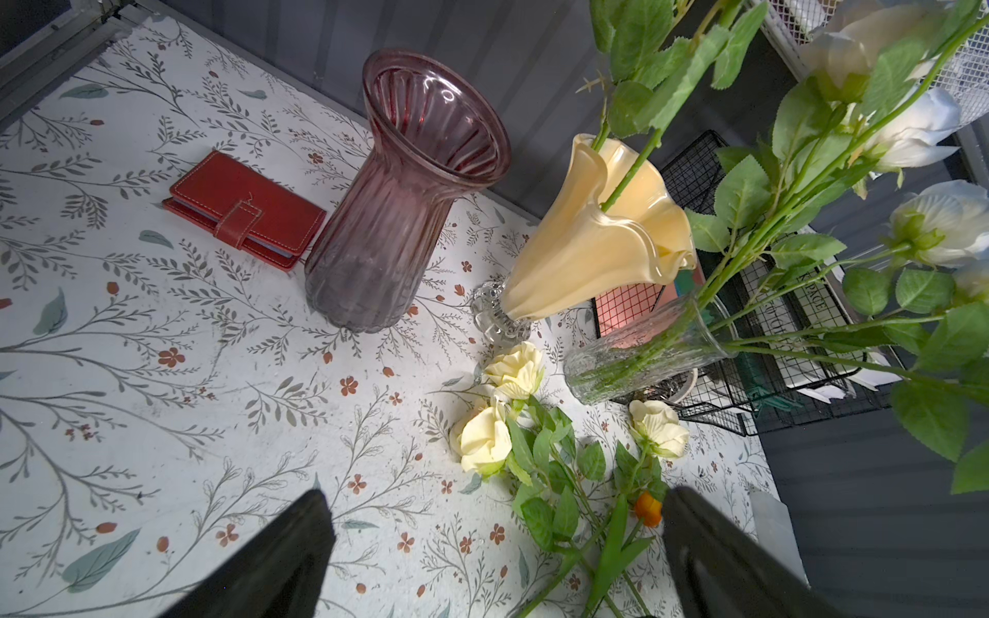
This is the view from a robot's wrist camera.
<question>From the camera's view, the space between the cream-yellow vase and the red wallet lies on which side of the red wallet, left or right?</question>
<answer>right</answer>
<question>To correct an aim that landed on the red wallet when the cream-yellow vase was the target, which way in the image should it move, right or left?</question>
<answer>right</answer>
